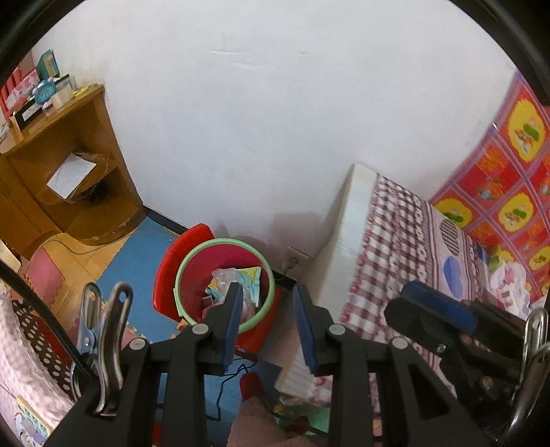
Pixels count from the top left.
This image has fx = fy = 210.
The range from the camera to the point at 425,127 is 24.3 centimetres.
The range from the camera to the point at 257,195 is 57.7 centimetres.
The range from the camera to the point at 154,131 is 52.2 centimetres.
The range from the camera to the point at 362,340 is 7.0 centimetres.
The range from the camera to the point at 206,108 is 40.4 centimetres.
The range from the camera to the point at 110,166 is 67.4 centimetres.
